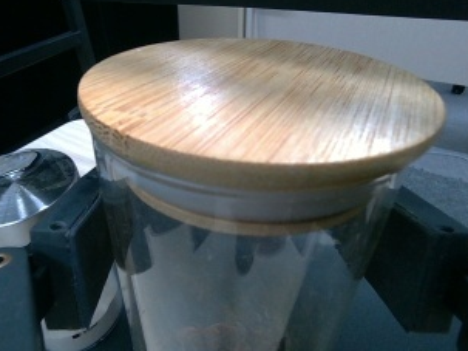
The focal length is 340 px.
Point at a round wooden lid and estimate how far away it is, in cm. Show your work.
Position in the image: (252, 115)
Edges: (81, 107), (442, 123)
Apparent span = √((442 − 81)² + (123 − 107)²) = 361 px
Actual span ≈ 5.9 cm
Depth = focal length × actual span ÷ apparent span = 340 × 5.9 ÷ 361 = 5.6 cm
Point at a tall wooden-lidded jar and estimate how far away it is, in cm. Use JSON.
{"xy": [258, 135], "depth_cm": 5.0}
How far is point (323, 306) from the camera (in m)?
0.07
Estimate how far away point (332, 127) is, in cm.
5.3
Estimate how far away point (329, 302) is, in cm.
6.5
